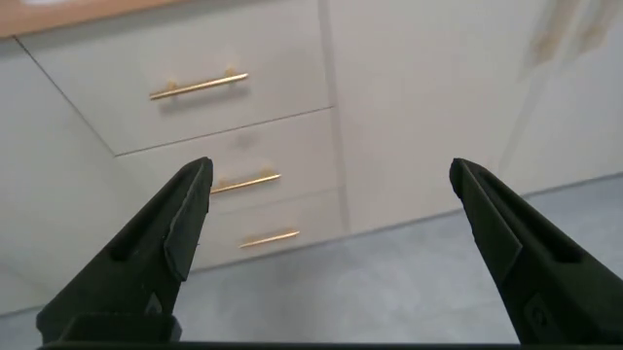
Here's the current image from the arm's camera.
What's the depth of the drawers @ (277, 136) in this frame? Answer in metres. The drawers @ (277, 136) has a depth from the camera of 0.62 metres.
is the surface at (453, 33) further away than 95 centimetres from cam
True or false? false
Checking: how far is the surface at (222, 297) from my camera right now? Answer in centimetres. Relative to the camera, the surface at (222, 297) sits at a depth of 94 centimetres.
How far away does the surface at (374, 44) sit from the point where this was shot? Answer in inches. From where the picture was taken, the surface at (374, 44) is about 21 inches away.
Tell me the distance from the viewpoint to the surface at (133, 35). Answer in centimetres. The estimated depth of the surface at (133, 35) from the camera is 43 centimetres.
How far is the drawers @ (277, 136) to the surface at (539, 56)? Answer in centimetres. A straight line from the drawers @ (277, 136) to the surface at (539, 56) would be 53 centimetres long.
